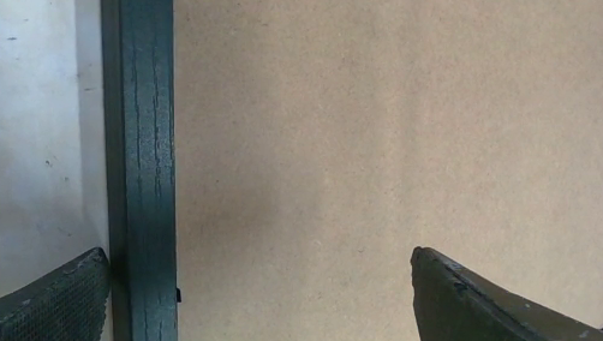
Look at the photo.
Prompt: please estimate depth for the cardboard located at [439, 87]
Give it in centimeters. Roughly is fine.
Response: 23

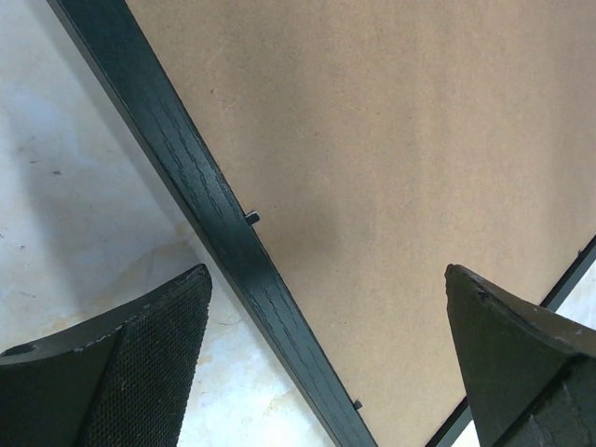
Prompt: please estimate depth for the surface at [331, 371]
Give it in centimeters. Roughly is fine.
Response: 19

